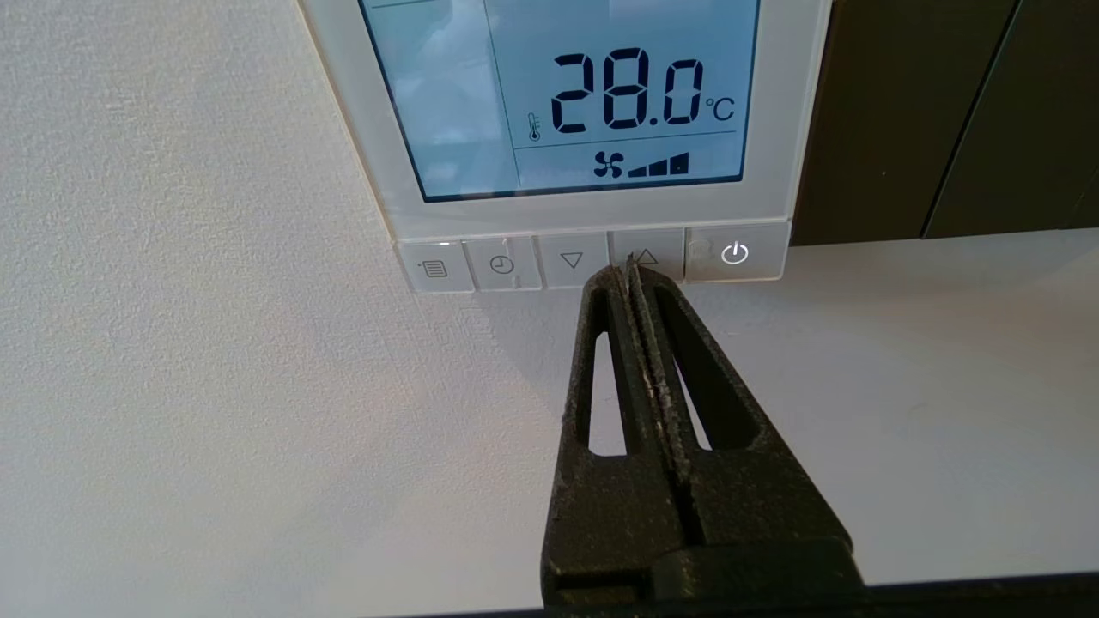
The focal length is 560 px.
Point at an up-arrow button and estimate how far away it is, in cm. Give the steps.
Location: (656, 253)
Edges: (610, 254), (683, 254)
Apparent size = 683 - 610 = 73 px
True size ≈ 1.5 cm
Distance from the camera = focal length · true size / apparent size = 560 · 1.5 / 73 = 11.5 cm
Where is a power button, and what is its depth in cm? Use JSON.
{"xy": [734, 253], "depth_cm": 11.4}
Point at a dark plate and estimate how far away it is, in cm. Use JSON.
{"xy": [944, 120], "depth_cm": 9.8}
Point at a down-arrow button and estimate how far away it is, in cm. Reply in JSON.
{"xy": [570, 259], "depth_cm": 11.9}
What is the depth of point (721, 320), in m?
0.148
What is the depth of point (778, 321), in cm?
14.7
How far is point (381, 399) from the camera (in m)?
0.180
